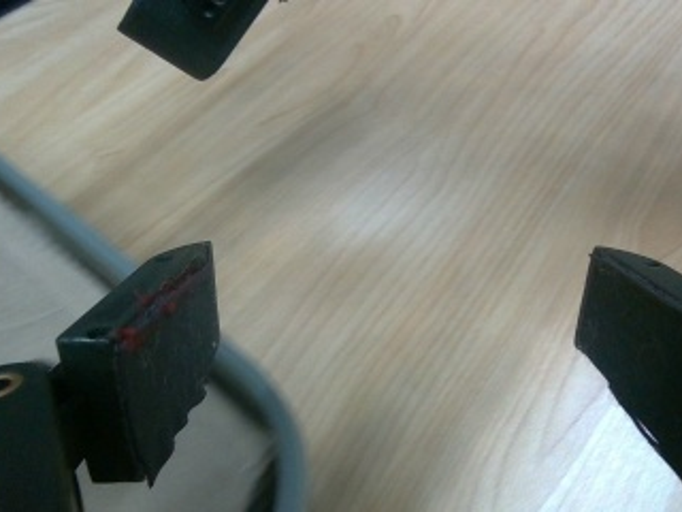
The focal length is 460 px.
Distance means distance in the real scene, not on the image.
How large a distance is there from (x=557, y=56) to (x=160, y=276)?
1.052 ft

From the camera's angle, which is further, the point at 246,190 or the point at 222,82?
the point at 222,82

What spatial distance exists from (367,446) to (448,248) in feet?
0.34

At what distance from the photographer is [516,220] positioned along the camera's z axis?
0.24m

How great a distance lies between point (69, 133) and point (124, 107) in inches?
1.48

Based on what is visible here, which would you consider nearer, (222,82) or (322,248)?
(322,248)

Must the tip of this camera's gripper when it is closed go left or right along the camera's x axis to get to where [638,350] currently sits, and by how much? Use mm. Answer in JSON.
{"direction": "right", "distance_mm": 38}

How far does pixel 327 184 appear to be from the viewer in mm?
265

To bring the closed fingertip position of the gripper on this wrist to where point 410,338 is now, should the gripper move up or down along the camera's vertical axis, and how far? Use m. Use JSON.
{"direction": "down", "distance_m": 0.031}

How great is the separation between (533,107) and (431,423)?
20.4cm

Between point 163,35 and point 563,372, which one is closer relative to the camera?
point 163,35

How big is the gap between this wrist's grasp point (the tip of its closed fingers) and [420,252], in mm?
128

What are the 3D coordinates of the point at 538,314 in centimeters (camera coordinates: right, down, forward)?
(9.4, 2.8, 21.7)

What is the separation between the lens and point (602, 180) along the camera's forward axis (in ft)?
0.83

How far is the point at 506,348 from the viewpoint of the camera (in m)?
0.21

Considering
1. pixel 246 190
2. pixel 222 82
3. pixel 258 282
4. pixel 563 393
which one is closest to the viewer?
pixel 563 393

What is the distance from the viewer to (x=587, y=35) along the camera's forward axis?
31.5cm

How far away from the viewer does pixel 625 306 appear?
0.08 meters

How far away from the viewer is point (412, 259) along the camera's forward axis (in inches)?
9.31

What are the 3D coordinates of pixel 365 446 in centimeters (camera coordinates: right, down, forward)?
(1.0, 8.0, 19.2)

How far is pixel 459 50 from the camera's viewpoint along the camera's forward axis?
0.32m

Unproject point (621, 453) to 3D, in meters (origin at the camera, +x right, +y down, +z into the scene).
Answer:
(0.115, 0.081, 0.184)

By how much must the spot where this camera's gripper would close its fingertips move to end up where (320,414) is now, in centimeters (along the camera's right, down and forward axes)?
(-2.2, 6.1, 8.7)

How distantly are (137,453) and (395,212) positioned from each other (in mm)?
202

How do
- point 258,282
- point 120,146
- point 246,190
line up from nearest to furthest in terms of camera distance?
point 258,282
point 246,190
point 120,146

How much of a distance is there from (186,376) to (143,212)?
208 millimetres

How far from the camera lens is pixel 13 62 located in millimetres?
342
